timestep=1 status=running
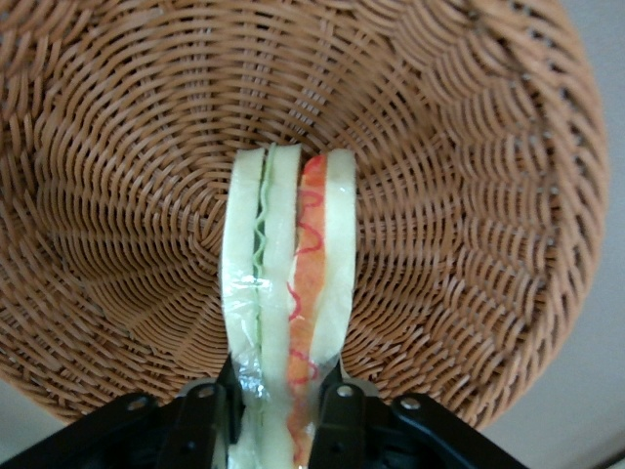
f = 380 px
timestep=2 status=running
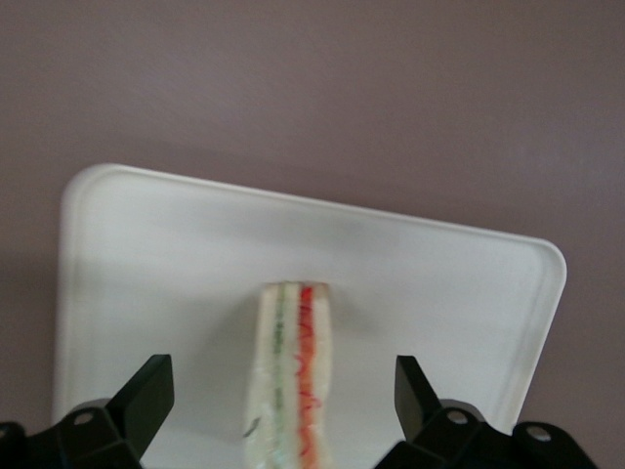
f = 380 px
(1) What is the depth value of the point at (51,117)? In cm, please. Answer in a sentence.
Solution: From the viewpoint of this photo, the point at (51,117) is 24.6 centimetres away.
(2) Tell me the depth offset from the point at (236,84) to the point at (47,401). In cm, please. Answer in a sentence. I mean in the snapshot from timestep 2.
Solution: Seen from the camera, the point at (47,401) lies further off than the point at (236,84) by about 3.8 centimetres.
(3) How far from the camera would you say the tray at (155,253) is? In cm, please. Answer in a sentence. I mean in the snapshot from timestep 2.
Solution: From the lens, the tray at (155,253) is about 27.3 centimetres away.
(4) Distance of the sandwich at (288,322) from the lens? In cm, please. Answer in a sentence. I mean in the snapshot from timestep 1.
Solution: The sandwich at (288,322) lies at roughly 12.3 centimetres from the camera.
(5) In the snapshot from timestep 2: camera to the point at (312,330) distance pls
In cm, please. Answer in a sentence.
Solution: The distance from the camera to the point at (312,330) comes out to 27.5 centimetres.
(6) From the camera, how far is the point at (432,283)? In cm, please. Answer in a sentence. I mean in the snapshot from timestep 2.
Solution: The camera is separated from the point at (432,283) by 30.3 centimetres.
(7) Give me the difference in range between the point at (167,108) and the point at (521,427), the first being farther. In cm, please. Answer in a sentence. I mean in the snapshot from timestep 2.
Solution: With the point at (521,427) set to zero depth, the point at (167,108) sits at 15.3 centimetres.
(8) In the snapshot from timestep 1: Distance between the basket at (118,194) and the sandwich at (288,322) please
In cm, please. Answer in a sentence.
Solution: The vector from the basket at (118,194) to the sandwich at (288,322) has a length of 12.2 centimetres.
